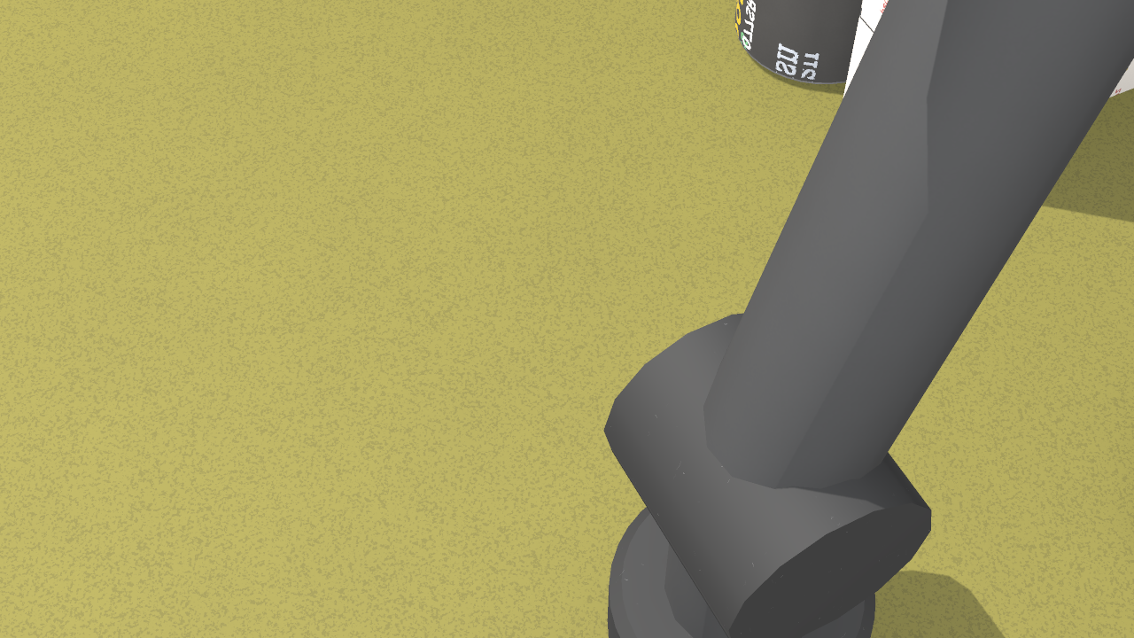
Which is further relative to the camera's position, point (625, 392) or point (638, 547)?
point (638, 547)

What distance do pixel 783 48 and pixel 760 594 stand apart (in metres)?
0.320

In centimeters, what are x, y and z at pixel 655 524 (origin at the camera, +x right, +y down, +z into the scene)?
(2.9, 6.8, 50.0)

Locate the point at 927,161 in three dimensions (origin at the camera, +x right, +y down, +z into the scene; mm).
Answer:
(75, -33, 318)

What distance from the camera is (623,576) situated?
0.489 meters

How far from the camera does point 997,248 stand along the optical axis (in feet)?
1.100

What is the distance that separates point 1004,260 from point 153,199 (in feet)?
1.291

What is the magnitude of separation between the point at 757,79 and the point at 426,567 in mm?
272

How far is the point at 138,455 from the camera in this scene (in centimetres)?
55.7

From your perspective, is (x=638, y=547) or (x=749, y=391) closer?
(x=749, y=391)

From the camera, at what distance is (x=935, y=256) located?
1.093 feet

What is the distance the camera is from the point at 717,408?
402mm

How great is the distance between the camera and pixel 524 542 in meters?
0.535

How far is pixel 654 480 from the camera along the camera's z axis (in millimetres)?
422

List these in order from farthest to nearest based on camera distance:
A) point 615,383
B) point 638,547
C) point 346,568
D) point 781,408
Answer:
1. point 615,383
2. point 346,568
3. point 638,547
4. point 781,408

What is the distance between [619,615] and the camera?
483 mm

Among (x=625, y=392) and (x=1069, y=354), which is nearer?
(x=625, y=392)

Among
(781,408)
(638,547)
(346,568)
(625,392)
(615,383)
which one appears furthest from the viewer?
(615,383)

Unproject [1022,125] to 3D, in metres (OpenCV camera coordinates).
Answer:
(0.092, -0.039, 0.306)

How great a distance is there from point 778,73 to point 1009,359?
167 millimetres

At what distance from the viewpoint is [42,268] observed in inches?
23.96

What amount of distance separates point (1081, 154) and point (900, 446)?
0.564 feet
